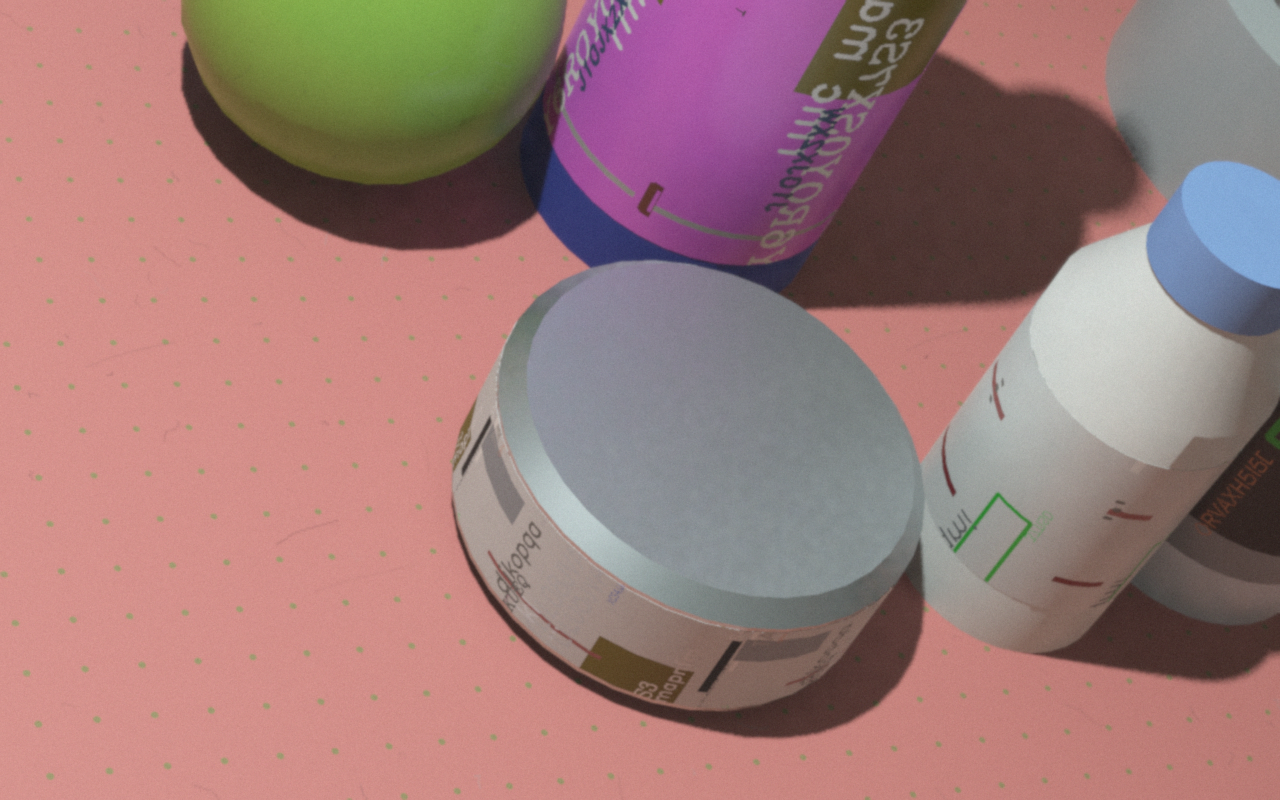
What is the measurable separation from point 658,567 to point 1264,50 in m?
0.225

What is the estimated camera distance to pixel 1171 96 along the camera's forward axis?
671 millimetres

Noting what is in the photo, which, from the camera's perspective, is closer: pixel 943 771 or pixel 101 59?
pixel 943 771

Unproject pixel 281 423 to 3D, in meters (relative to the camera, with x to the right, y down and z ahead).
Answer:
(-0.067, 0.004, 0.537)

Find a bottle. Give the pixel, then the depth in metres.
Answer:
(1106,416), 0.521 metres

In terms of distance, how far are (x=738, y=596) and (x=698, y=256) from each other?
0.101 meters

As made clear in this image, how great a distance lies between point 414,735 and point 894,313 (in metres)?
0.167

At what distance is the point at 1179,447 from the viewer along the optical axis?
20.54 inches

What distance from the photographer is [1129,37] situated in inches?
27.25

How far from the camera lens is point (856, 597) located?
51.7cm

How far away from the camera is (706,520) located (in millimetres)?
513

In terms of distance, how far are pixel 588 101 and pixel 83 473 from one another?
0.428 feet

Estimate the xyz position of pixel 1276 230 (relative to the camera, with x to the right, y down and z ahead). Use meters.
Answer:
(0.113, -0.030, 0.512)

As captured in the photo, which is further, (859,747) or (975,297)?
(975,297)

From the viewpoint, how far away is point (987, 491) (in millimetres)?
547

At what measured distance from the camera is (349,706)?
0.503m

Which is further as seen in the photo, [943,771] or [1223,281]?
[943,771]

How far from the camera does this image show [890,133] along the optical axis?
2.152 feet
